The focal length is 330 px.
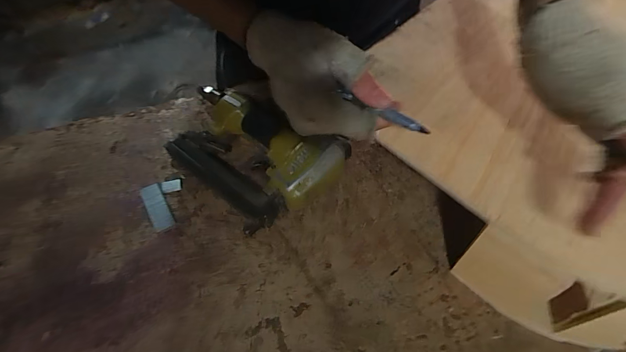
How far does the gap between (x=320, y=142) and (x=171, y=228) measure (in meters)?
0.205

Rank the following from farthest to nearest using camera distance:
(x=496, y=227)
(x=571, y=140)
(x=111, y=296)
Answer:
1. (x=111, y=296)
2. (x=571, y=140)
3. (x=496, y=227)

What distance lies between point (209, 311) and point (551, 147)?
37.5 centimetres

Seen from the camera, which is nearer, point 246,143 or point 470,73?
point 470,73

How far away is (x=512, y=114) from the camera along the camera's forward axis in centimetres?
33.8

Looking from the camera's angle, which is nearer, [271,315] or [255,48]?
[255,48]

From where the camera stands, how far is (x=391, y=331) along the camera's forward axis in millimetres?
331

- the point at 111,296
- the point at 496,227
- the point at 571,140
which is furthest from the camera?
the point at 111,296

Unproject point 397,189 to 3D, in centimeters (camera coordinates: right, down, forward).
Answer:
(11.0, 1.7, 43.1)

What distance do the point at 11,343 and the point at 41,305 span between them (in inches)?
1.54

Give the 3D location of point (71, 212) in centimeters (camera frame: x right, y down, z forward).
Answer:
(-29.8, 4.5, 40.8)

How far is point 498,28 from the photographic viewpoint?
1.408ft

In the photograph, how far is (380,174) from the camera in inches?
17.52

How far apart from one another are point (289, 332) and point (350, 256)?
104mm

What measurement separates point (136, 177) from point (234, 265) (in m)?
0.185

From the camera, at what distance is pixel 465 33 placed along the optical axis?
42.6 centimetres

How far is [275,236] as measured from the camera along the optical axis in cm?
39.8

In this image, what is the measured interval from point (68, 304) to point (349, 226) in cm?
31.9

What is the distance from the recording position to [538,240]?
258 mm

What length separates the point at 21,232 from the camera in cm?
39.7

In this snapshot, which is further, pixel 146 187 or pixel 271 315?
pixel 146 187

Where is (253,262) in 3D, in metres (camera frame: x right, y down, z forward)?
(-0.068, 0.099, 0.378)

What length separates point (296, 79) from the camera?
0.260 metres
